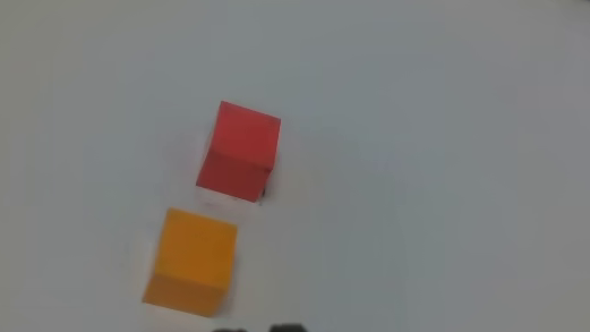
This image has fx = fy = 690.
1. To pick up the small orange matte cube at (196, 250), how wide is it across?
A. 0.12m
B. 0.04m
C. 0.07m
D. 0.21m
B. 0.04m
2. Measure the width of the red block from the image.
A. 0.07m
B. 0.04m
B. 0.04m
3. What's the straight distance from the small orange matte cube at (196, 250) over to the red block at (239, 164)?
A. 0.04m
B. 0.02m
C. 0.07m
C. 0.07m
